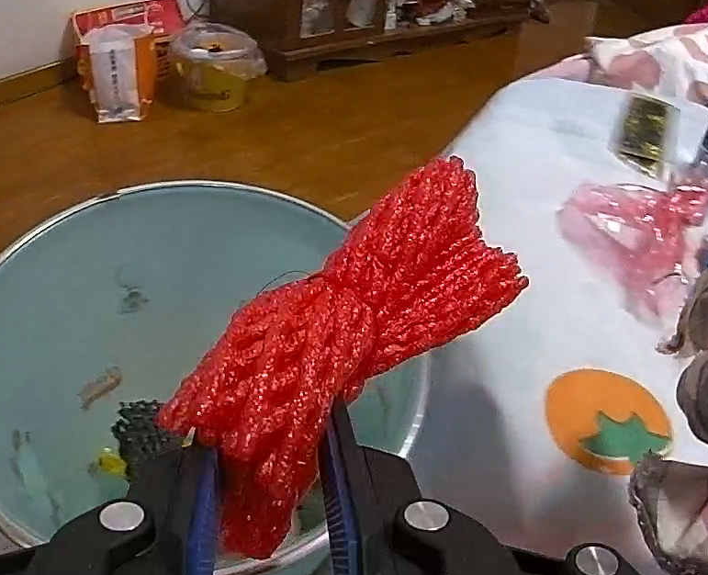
### Looking at this photo, what's the depth of the surface at (248, 40)?
It's roughly 153.1 cm from the lens.

### Looking at this photo, what's the depth of the surface at (606, 401)?
It's roughly 22.0 cm from the lens.

### Looking at this photo, what's the depth of the light-blue bin at (14, 329)?
It's roughly 25.7 cm from the lens.

### Looking at this photo, what's the depth of the surface at (452, 15)?
It's roughly 213.3 cm from the lens.

### Looking at this photo, what's the depth of the surface at (534, 178)?
It's roughly 33.8 cm from the lens.

### Looking at this photo, what's the depth of the surface at (654, 152)?
It's roughly 38.5 cm from the lens.

